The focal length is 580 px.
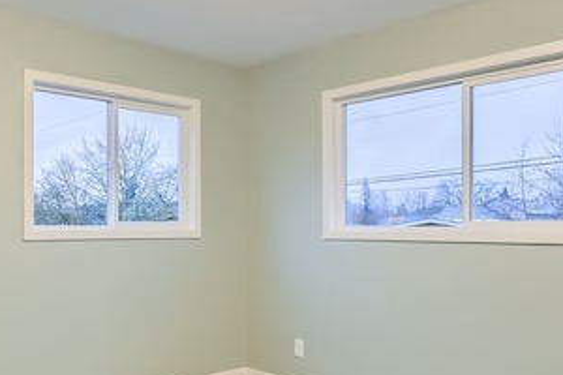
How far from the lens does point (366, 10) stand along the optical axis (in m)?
3.38

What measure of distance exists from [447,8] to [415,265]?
1.41 metres

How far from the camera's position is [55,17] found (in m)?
3.32

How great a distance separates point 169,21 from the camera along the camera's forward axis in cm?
343

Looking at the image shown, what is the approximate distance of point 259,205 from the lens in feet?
14.2

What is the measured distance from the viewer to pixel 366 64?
3.75 metres

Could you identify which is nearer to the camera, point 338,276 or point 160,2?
point 160,2

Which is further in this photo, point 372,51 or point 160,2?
point 372,51

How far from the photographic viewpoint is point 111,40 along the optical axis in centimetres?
365

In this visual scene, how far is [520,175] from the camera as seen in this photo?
3.20 m

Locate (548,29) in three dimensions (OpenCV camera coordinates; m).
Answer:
(1.26, -0.74, 3.05)

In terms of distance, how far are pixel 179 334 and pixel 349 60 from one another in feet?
6.95

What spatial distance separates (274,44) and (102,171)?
54.8 inches

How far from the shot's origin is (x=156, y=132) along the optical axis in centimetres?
400

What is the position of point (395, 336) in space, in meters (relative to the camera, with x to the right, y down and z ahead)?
(0.66, 0.89, 3.48)

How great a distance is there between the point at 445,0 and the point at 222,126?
5.62 feet

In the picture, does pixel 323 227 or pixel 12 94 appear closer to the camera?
pixel 12 94

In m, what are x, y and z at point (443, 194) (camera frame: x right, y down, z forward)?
(0.92, 0.05, 3.49)

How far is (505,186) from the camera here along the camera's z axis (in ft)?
10.7

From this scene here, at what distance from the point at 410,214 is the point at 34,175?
7.34ft

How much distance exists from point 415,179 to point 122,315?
6.55ft
